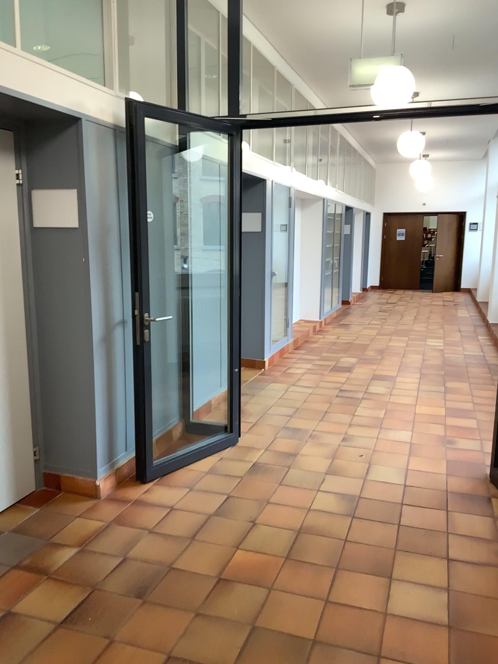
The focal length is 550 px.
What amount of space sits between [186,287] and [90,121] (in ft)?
4.85

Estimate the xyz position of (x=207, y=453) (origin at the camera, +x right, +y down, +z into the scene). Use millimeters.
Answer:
(-284, 907, 3877)

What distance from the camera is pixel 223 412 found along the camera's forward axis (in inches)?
182

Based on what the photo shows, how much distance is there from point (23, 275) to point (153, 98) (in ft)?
5.79

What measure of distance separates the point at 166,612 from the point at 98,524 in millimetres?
836

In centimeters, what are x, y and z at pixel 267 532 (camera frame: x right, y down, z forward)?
(10, 109, 290)

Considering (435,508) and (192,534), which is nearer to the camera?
(192,534)

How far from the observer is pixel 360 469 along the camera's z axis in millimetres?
3660

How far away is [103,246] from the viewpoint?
3201mm

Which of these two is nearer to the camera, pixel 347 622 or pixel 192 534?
pixel 347 622

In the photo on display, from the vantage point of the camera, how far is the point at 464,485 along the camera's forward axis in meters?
3.44

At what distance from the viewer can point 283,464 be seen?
3.74 metres

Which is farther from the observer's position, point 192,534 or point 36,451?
point 36,451

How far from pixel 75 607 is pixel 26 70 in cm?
239

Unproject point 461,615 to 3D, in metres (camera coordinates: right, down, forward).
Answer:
(0.88, 1.20, 2.28)

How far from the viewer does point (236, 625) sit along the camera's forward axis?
7.23ft

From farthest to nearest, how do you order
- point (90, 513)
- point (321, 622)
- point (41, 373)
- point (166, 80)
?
1. point (166, 80)
2. point (41, 373)
3. point (90, 513)
4. point (321, 622)

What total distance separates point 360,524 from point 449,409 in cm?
222

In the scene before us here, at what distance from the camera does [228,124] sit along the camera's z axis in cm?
369

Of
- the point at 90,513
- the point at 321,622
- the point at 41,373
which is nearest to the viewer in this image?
the point at 321,622

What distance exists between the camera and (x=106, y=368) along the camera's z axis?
330cm

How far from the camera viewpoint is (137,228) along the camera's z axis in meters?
3.23

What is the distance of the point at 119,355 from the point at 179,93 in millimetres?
1950
